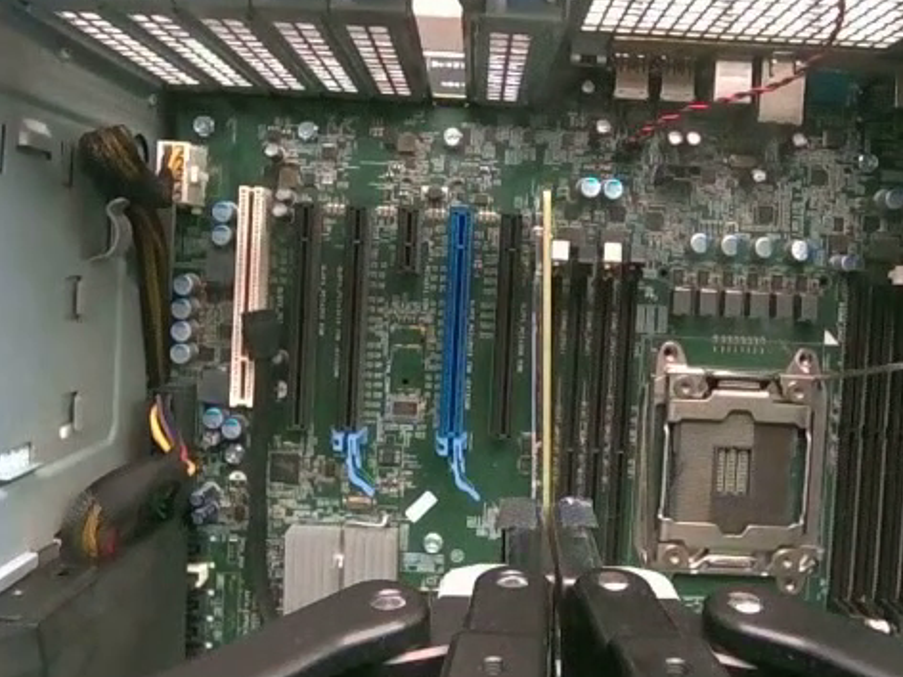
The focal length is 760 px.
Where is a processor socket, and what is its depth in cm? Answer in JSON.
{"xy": [733, 440], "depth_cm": 30.7}
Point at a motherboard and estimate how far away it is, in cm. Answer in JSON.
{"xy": [525, 305], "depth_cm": 30.6}
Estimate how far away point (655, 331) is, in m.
0.308
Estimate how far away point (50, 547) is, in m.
0.232
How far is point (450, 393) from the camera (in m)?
0.297
